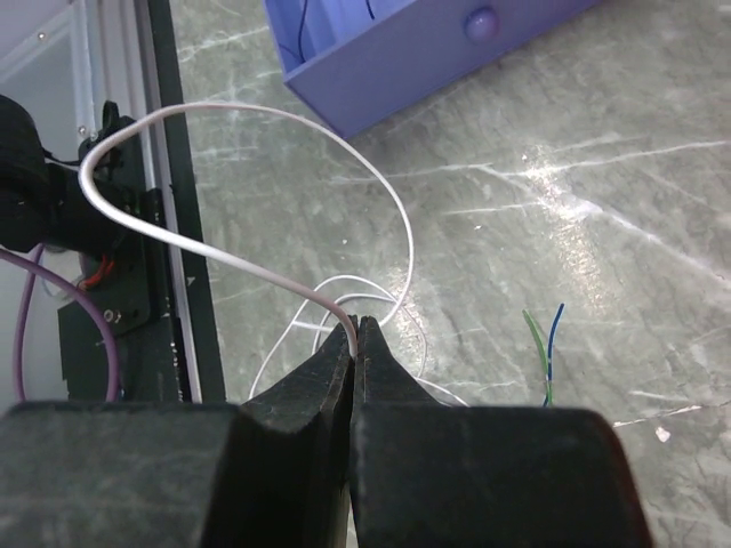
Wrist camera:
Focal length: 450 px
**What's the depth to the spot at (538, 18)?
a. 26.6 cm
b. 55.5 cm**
a.

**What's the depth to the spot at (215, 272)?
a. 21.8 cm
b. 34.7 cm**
b.

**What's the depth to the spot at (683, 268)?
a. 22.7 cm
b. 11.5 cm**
a.

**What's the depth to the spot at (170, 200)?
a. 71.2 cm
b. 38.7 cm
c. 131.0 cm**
b.

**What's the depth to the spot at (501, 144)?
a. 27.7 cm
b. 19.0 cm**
a.

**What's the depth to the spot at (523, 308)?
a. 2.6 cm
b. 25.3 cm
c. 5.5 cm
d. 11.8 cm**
b.

